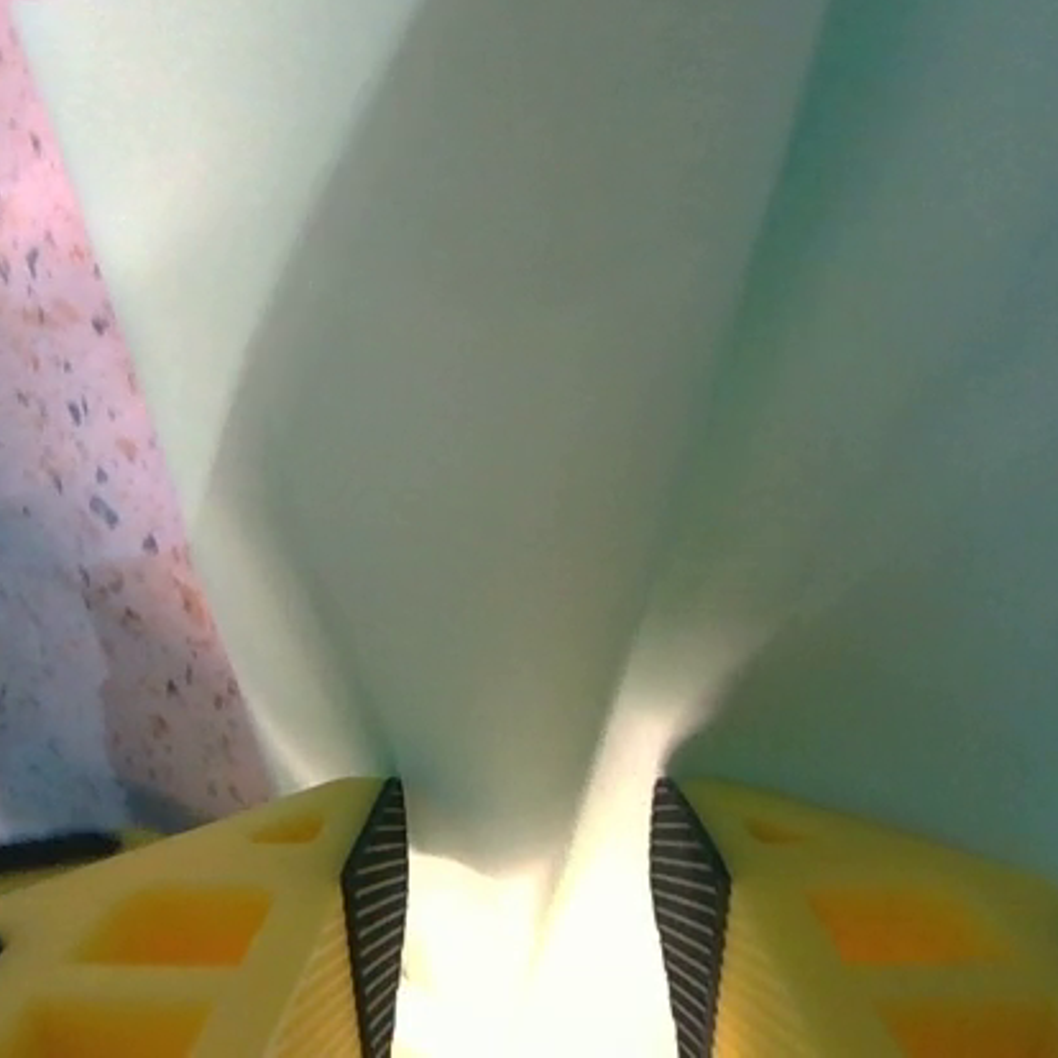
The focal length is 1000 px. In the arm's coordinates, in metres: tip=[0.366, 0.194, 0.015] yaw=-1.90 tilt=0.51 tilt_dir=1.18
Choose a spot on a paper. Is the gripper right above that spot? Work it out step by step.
Paper: at (635, 399)
Spot straight below the gripper: (565, 780)
Offset right in the image: about 0.007 m
Offset up in the image: about 0.042 m
Image right, in the arm's axes = (cos(yaw), sin(yaw)) = (cos(-1.90), sin(-1.90)) = (-0.323, -0.946)
Image up, in the arm's axes = (-sin(yaw), cos(yaw)) = (0.946, -0.323)
Move = offset right * image right + offset up * image up = 0.007 * (-0.323, -0.946) + 0.042 * (0.946, -0.323) = (0.037, -0.020) m
Goal = tip + move = (0.366, 0.194) + (0.037, -0.020) = (0.403, 0.174) m
Distance to move = sqrt(0.037^2 + (-0.020)^2) = 0.042 m
Lined up (within 0.02 m)? 0.042 >= 0.02, so no
